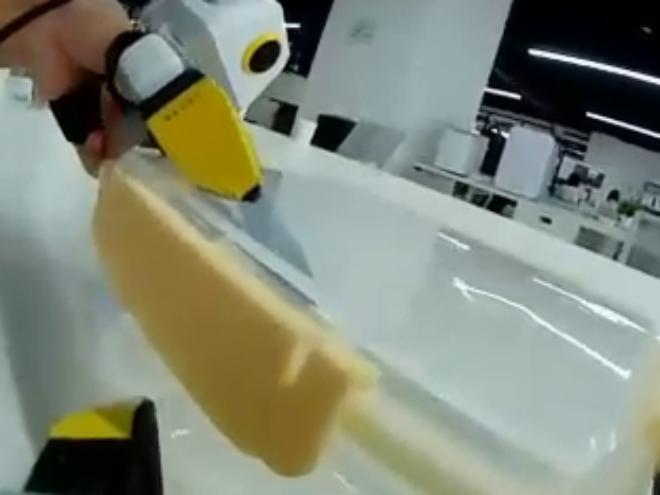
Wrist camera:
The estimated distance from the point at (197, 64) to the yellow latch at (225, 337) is 0.184 m.
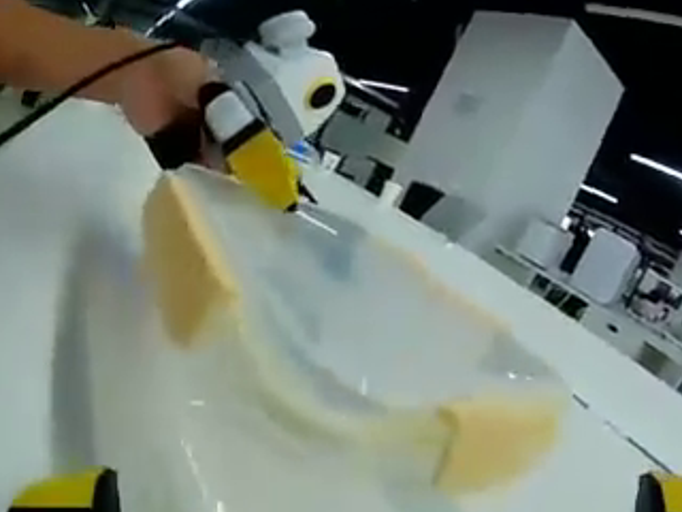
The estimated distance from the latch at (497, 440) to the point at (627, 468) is 0.309 m.
